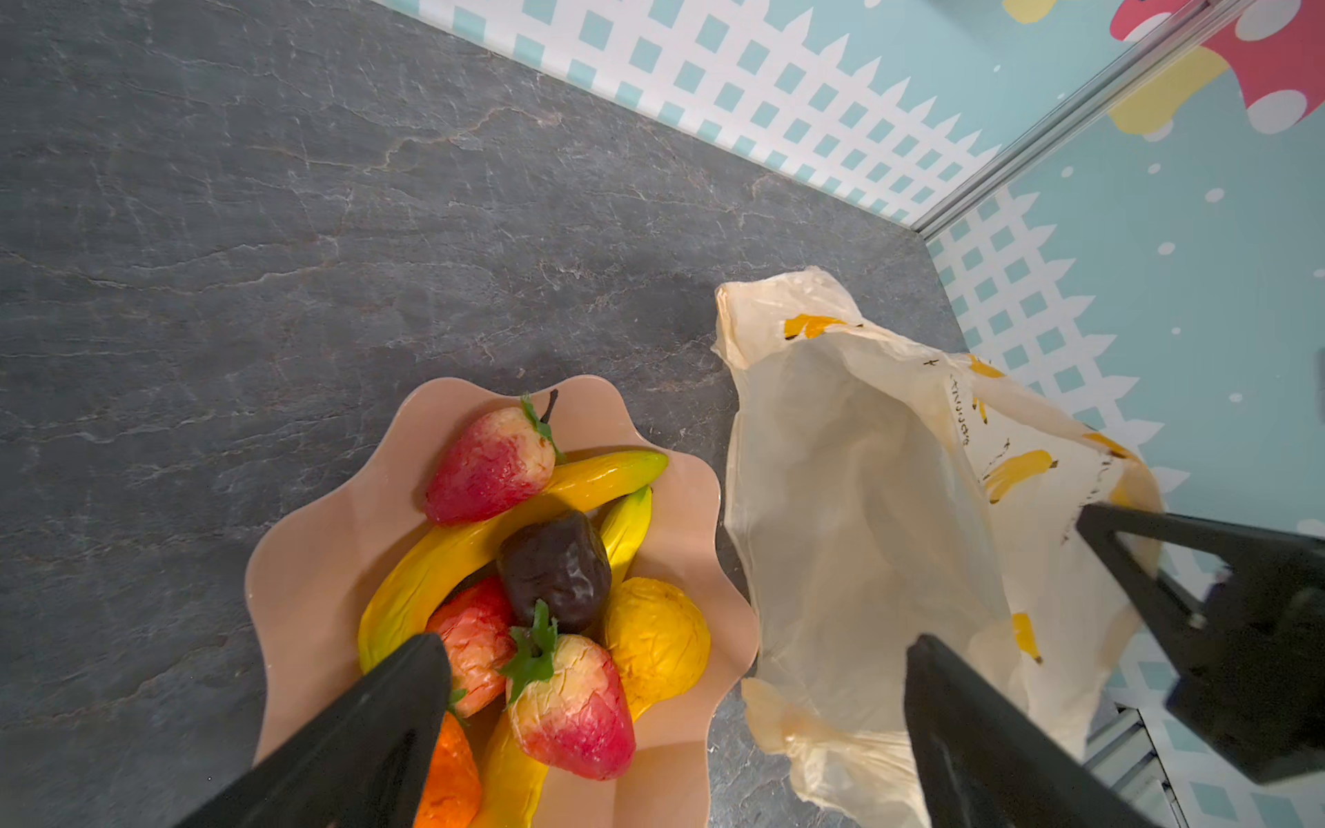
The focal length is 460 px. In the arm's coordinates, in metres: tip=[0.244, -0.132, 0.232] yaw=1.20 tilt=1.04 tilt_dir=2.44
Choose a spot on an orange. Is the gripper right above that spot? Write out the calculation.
Orange: pixel (447, 782)
Going straight down, the gripper lands at: (498, 667)
Offset right in the picture: about -0.017 m
Offset up in the picture: about -0.037 m
Picture right, in the arm's axes = (cos(yaw), sin(yaw)) = (cos(1.20), sin(1.20)) = (0.362, 0.932)
Picture up, in the arm's axes = (-sin(yaw), cos(yaw)) = (-0.932, 0.362)
Move = offset right * picture right + offset up * picture up = -0.017 * (0.362, 0.932) + (-0.037) * (-0.932, 0.362) = (0.028, -0.029) m
Target = tip + move = (0.244, -0.132) + (0.028, -0.029) = (0.272, -0.161) m
Distance to move = sqrt(0.028^2 + (-0.029)^2) = 0.040 m
Lined up (within 0.02 m)? 0.040 >= 0.02, so no
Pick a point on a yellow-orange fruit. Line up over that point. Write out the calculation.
Yellow-orange fruit: pixel (656, 639)
Going straight down, the gripper lands at: (498, 667)
Offset right in the picture: about 0.073 m
Offset up in the picture: about 0.011 m
Picture right, in the arm's axes = (cos(yaw), sin(yaw)) = (cos(1.20), sin(1.20)) = (0.362, 0.932)
Picture up, in the arm's axes = (-sin(yaw), cos(yaw)) = (-0.932, 0.362)
Move = offset right * picture right + offset up * picture up = 0.073 * (0.362, 0.932) + 0.011 * (-0.932, 0.362) = (0.016, 0.072) m
Target = tip + move = (0.244, -0.132) + (0.016, 0.072) = (0.260, -0.060) m
Distance to move = sqrt(0.016^2 + 0.072^2) = 0.074 m
Lined up before the move (within 0.02 m)? 0.074 >= 0.02, so no
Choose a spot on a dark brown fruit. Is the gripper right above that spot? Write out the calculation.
Dark brown fruit: pixel (556, 566)
Going straight down, the gripper lands at: (498, 667)
Offset right in the picture: about 0.017 m
Offset up in the picture: about 0.041 m
Picture right, in the arm's axes = (cos(yaw), sin(yaw)) = (cos(1.20), sin(1.20)) = (0.362, 0.932)
Picture up, in the arm's axes = (-sin(yaw), cos(yaw)) = (-0.932, 0.362)
Move = offset right * picture right + offset up * picture up = 0.017 * (0.362, 0.932) + 0.041 * (-0.932, 0.362) = (-0.032, 0.031) m
Target = tip + move = (0.244, -0.132) + (-0.032, 0.031) = (0.212, -0.101) m
Distance to move = sqrt((-0.032)^2 + 0.031^2) = 0.045 m
Lined up (within 0.02 m)? 0.045 >= 0.02, so no
